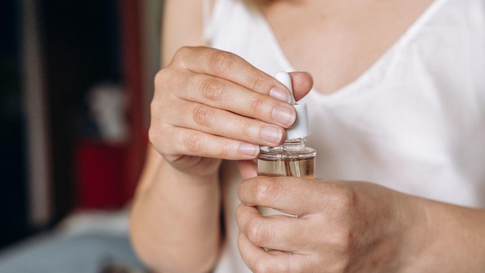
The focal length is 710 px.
Query: What is the true length of the white dropper cap located at 300,108, not its size in pixels?
Result: 3.9 centimeters
